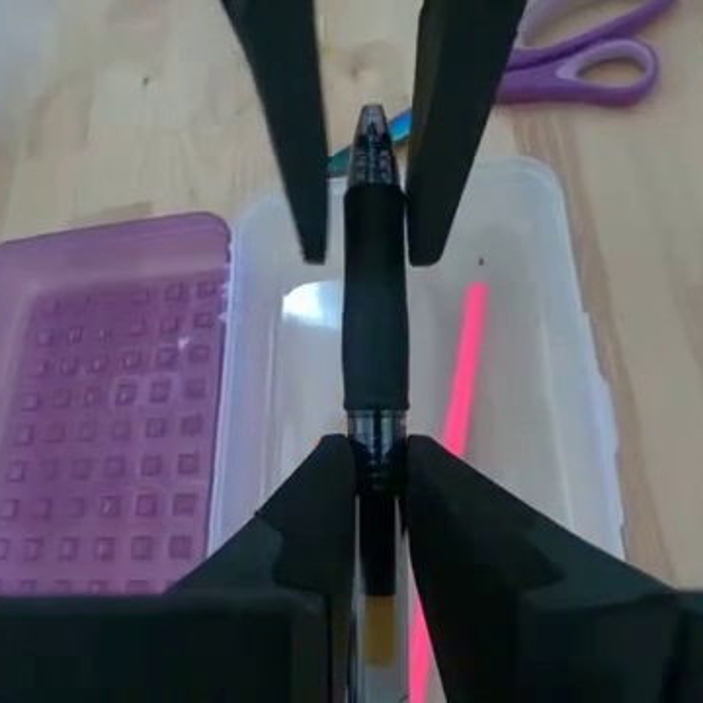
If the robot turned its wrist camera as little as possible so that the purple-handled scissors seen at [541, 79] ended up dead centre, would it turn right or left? right
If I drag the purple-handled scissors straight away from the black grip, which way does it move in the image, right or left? right
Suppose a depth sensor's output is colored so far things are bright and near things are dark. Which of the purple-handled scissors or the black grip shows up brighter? the purple-handled scissors
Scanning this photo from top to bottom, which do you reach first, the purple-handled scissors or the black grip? the purple-handled scissors
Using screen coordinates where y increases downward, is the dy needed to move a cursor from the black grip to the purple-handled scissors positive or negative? negative
